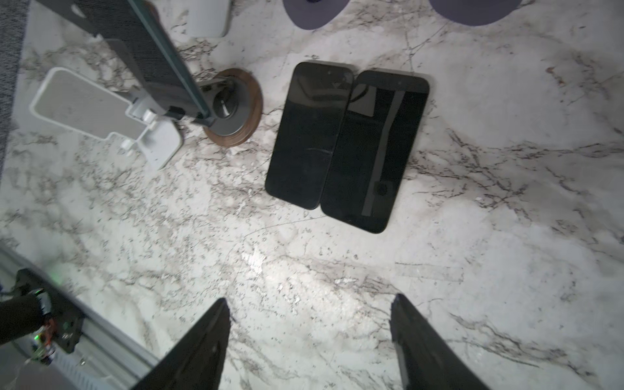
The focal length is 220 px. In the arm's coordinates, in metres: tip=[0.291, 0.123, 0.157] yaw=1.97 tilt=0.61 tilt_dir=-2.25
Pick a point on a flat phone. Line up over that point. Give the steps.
Flat phone: pixel (309, 134)
Spot straight below the gripper: (343, 246)
Error right in the picture: about -0.035 m
Error up in the picture: about 0.115 m
Picture right, in the arm's axes = (cos(yaw), sin(yaw)) = (cos(1.97), sin(1.97)) = (-0.389, 0.921)
Picture up, in the arm's axes = (-sin(yaw), cos(yaw)) = (-0.921, -0.389)
Move = error right * picture right + error up * picture up = -0.035 * (-0.389, 0.921) + 0.115 * (-0.921, -0.389) = (-0.092, -0.077) m
Target = tip + move = (0.291, 0.123) + (-0.092, -0.077) = (0.199, 0.046) m
Length of the move = sqrt((-0.092)^2 + (-0.077)^2) = 0.120 m
Lined up to begin with (within 0.02 m)? 0.120 >= 0.02, so no
